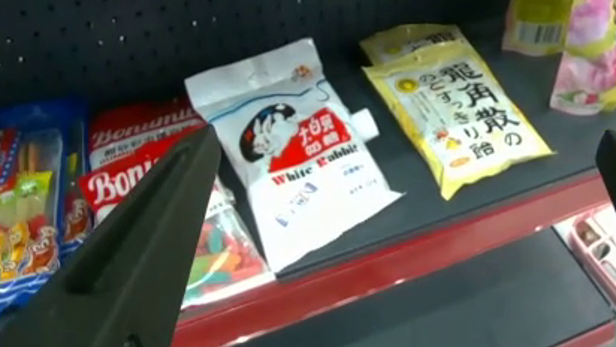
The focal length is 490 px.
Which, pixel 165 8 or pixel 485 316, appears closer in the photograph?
pixel 165 8

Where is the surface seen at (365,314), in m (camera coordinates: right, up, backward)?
(0.096, -0.231, -0.792)

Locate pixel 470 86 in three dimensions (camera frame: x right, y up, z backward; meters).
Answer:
(0.178, 0.095, -0.514)

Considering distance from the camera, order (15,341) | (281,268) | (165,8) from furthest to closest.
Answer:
(165,8)
(281,268)
(15,341)

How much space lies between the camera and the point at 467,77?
20.64 inches

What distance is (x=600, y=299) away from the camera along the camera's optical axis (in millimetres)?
764

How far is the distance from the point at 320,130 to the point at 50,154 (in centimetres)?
25.8

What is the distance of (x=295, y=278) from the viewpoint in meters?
0.423

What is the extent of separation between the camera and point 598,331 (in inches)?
29.37

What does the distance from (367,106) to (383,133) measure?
4.4cm

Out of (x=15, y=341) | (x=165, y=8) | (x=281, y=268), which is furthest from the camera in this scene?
(x=165, y=8)

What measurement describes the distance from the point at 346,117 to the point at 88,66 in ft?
0.912

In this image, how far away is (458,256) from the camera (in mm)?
462

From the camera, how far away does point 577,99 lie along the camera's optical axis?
1.649 feet

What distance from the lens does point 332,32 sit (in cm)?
60.1

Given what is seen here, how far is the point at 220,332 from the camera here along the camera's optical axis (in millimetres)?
420

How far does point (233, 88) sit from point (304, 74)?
7.5cm

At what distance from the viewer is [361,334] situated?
77.4 centimetres

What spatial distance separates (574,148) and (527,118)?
0.062 meters

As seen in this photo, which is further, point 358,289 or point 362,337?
point 362,337

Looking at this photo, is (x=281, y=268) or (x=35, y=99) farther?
(x=35, y=99)

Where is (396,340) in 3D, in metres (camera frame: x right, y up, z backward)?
(0.142, -0.264, -0.761)

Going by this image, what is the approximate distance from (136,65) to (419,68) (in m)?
0.312
